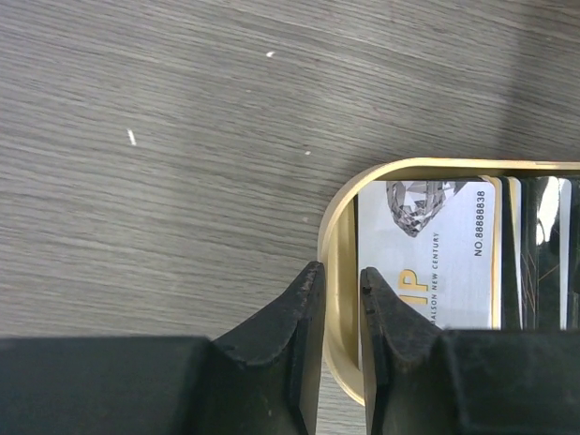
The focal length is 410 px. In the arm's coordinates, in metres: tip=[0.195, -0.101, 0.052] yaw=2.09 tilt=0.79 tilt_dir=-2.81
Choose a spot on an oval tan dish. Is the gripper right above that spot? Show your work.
Oval tan dish: pixel (418, 168)
Going straight down, the gripper lands at: (332, 265)
Gap right in the image ~ 0.034 m
Gap up in the image ~ 0.040 m
Image right, in the arm's axes = (cos(yaw), sin(yaw)) = (cos(2.09), sin(2.09)) = (-0.496, 0.868)
Image up, in the arm's axes = (-sin(yaw), cos(yaw)) = (-0.868, -0.496)
Move = gap right * image right + gap up * image up = 0.034 * (-0.496, 0.868) + 0.040 * (-0.868, -0.496) = (-0.052, 0.010) m
New position = tip + move = (0.195, -0.101) + (-0.052, 0.010) = (0.143, -0.091) m
Length of the move = sqrt((-0.052)**2 + 0.010**2) = 0.053 m
Lined up (within 0.02 m)? 0.053 >= 0.02, so no
